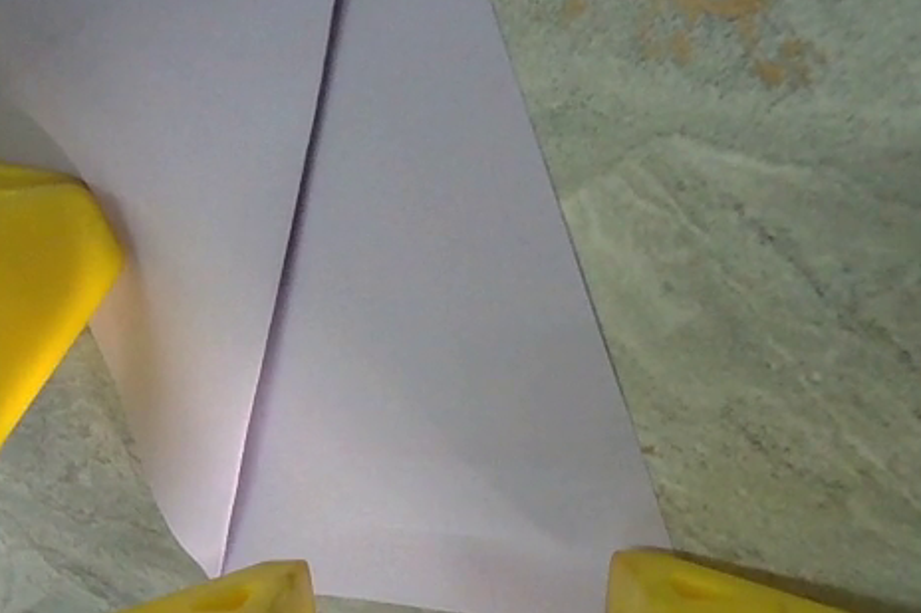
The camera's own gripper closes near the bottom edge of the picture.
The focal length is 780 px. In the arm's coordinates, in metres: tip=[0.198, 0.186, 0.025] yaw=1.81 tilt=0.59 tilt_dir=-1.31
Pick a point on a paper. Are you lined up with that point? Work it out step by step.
Paper: pixel (439, 453)
Where the gripper would land: (517, 528)
Gap right in the picture ≈ -0.012 m
Gap up in the picture ≈ 0.007 m
Picture right, in the arm's axes = (cos(yaw), sin(yaw)) = (cos(1.81), sin(1.81)) = (-0.237, 0.972)
Picture up, in the arm's axes = (-sin(yaw), cos(yaw)) = (-0.972, -0.237)
Move = gap right × picture right + gap up × picture up = -0.012 × (-0.237, 0.972) + 0.007 × (-0.972, -0.237) = (-0.004, -0.013) m
Target = tip + move = (0.198, 0.186) + (-0.004, -0.013) = (0.194, 0.173) m
Distance to move = √((-0.004)² + (-0.013)²) = 0.014 m
Lined up (within 0.02 m)? 0.014 < 0.02, so yes
